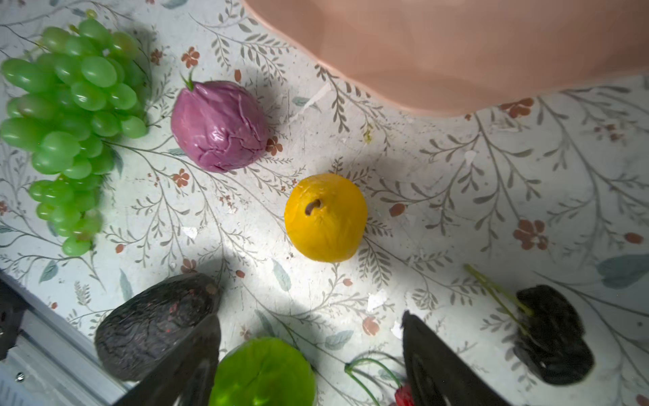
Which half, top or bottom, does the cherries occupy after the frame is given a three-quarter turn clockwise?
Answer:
top
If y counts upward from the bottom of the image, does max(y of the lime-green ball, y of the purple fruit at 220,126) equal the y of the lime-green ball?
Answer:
no
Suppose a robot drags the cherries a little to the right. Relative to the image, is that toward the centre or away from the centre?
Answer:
away from the centre
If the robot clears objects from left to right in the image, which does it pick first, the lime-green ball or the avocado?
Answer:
the avocado
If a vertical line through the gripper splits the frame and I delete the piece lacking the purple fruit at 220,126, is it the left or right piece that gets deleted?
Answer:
right
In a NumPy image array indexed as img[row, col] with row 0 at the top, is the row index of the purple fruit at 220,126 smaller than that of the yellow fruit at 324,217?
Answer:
yes
